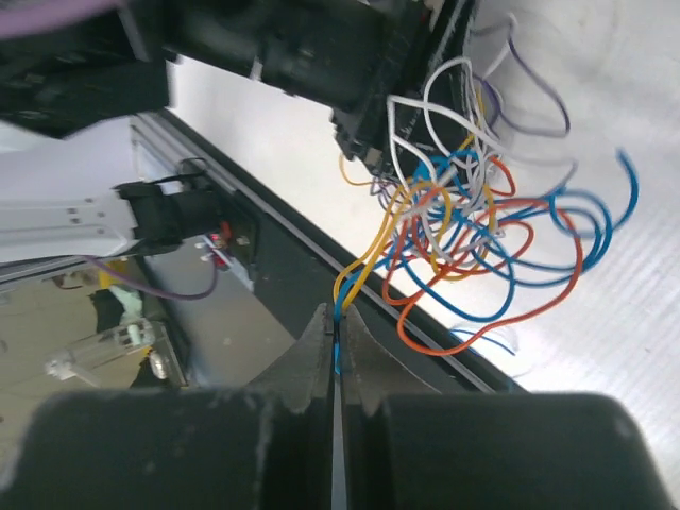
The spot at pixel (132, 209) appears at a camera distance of 473 mm.
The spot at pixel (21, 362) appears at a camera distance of 2466 mm.
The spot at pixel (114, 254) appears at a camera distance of 470 mm.
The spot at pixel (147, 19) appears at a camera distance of 165 mm.
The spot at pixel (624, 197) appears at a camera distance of 239 mm.
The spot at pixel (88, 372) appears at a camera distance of 843 mm.
